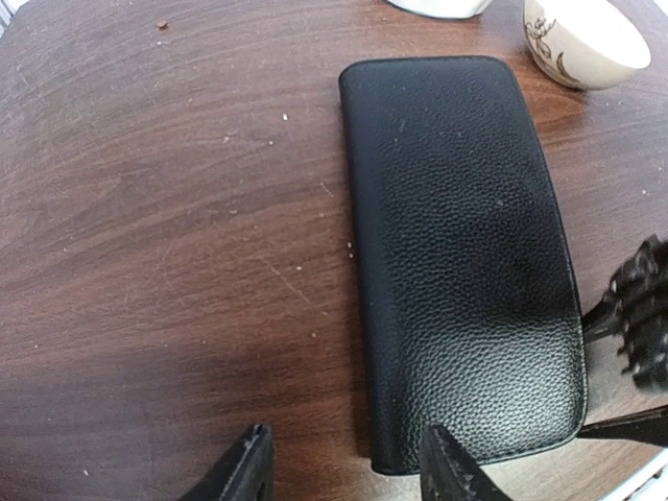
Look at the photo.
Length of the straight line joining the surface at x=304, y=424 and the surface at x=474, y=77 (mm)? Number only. 205
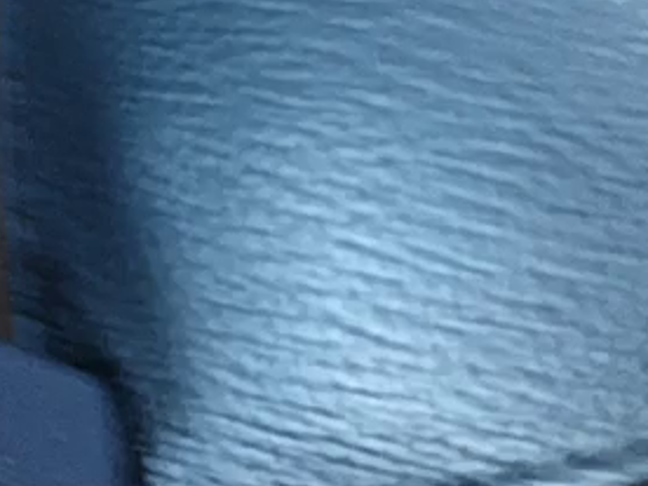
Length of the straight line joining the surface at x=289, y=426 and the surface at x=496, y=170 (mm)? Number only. 30
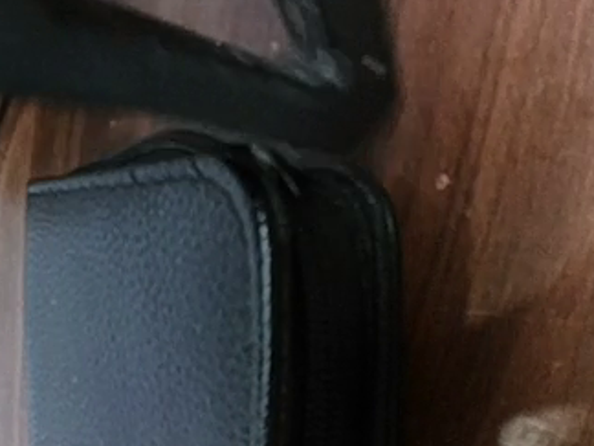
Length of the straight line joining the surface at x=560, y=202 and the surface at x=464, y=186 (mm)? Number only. 18
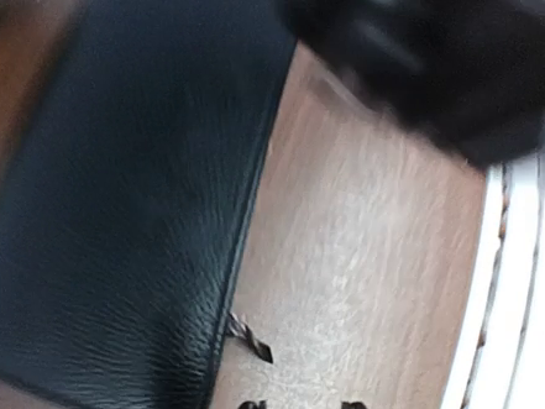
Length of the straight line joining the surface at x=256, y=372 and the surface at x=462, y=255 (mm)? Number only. 121
